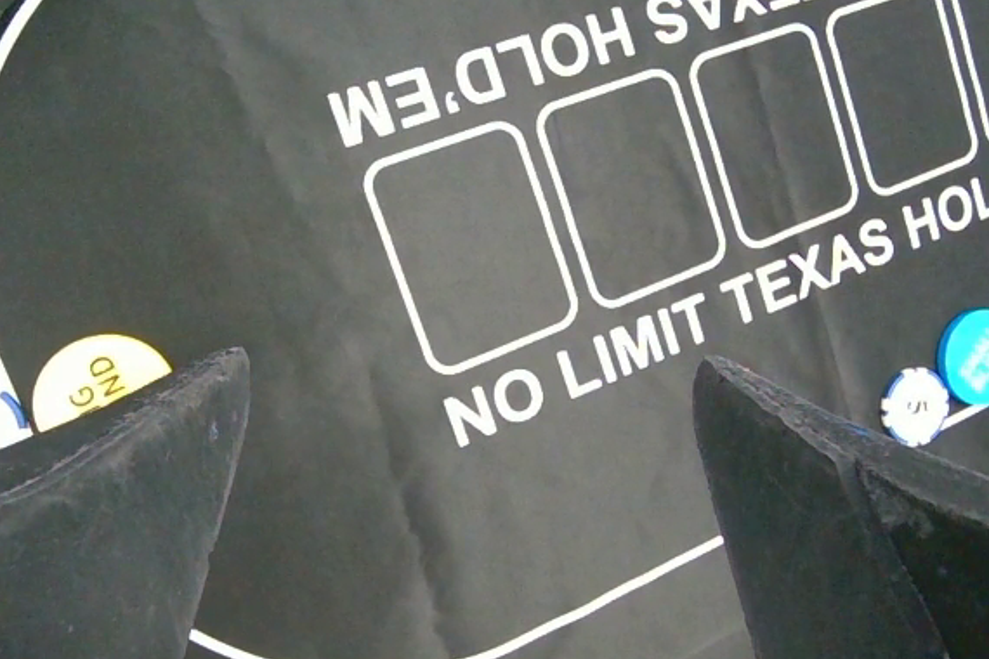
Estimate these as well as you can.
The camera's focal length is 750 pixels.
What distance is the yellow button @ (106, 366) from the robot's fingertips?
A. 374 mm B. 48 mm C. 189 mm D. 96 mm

C.

